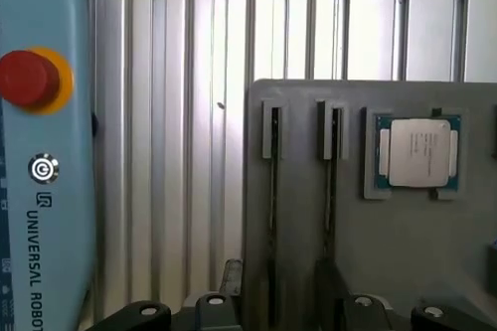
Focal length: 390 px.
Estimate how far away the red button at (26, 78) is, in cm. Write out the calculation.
Physical span ≈ 2.8 cm
Opposite edges: (26, 51), (26, 106)
Span in pixels = 106 − 51 = 55 px
Distance from the camera = focal length × physical span / span in pixels = 390 × 2.8 / 55 = 19.9 cm
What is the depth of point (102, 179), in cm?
26.5
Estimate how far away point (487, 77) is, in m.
0.26
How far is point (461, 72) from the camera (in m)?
0.26
